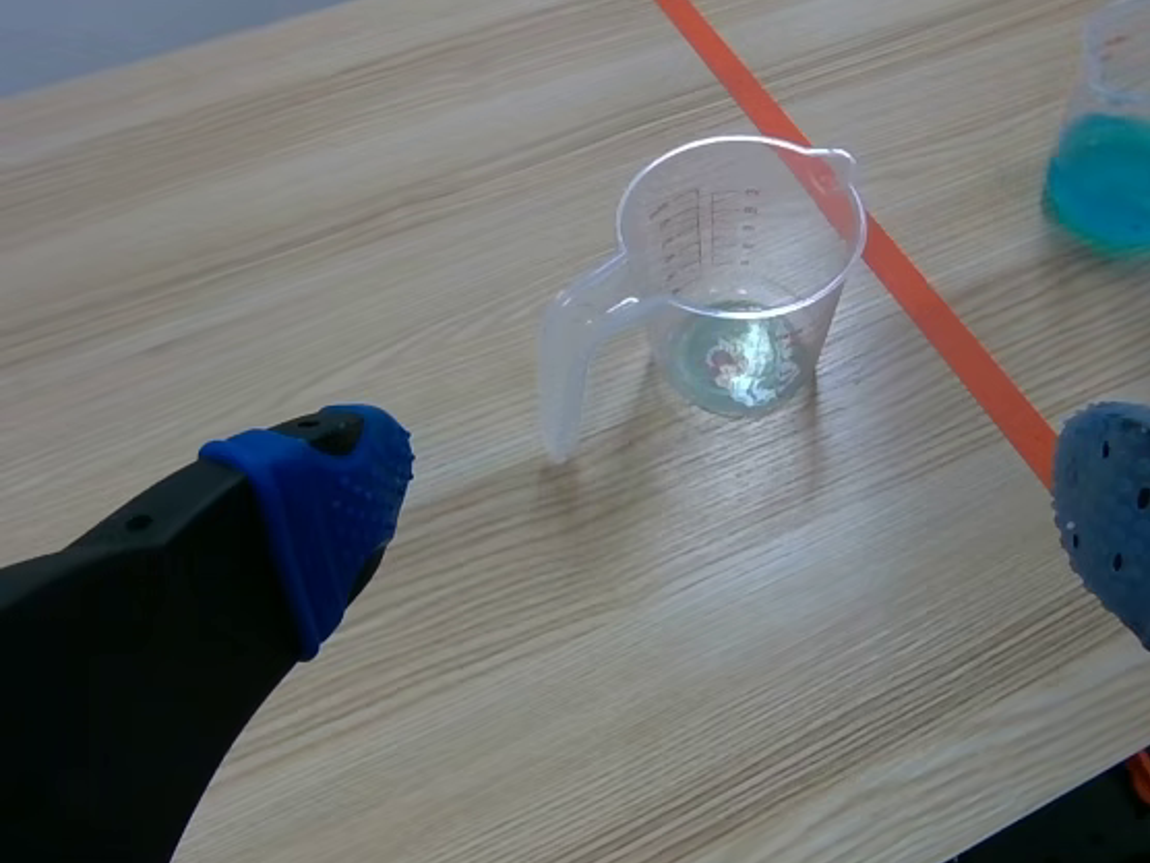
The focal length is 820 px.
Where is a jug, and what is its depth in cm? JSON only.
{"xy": [737, 228], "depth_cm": 35.8}
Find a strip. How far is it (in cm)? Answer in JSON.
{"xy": [1022, 425], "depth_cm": 35.1}
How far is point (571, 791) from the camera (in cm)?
28.2
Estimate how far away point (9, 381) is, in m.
0.391
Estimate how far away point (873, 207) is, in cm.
42.5
